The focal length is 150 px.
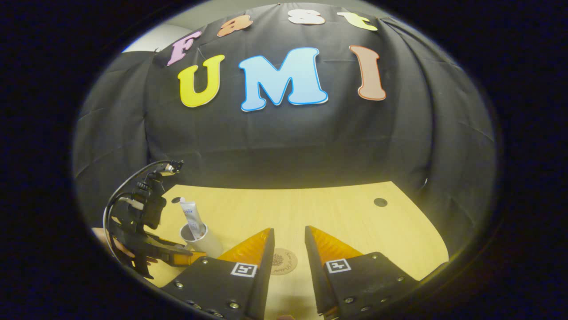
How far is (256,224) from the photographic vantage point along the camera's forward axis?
0.391m

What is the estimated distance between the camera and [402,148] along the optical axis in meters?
0.479

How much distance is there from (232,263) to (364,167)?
62.0 centimetres

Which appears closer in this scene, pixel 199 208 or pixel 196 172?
pixel 199 208

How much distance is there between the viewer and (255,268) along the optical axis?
0.066 meters

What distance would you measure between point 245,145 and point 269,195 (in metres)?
0.269

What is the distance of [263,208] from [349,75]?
0.650 m

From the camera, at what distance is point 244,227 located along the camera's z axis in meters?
0.375

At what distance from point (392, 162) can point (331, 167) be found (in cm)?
30.7

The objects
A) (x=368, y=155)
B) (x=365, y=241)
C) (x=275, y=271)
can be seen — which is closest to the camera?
(x=275, y=271)

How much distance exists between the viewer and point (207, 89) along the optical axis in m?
0.533

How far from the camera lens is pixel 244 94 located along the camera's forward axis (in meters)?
0.535

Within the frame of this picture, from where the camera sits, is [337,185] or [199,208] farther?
[337,185]

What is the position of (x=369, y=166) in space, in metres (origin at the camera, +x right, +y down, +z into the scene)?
(0.374, 0.012, 0.546)

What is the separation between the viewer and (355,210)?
40.6 cm

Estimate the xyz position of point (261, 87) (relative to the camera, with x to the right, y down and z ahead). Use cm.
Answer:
(-9.4, -36.2, 51.1)

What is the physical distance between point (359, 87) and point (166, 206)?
3.190ft

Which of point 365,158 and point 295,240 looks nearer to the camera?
point 295,240

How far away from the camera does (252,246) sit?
0.101m

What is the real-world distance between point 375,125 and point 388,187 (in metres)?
0.305

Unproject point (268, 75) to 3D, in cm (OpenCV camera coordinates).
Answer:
(-6.3, -41.2, 48.1)

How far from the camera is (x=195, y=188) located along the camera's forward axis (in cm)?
61.1

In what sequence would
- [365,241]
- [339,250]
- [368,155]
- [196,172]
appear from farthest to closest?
[196,172] > [368,155] > [365,241] > [339,250]
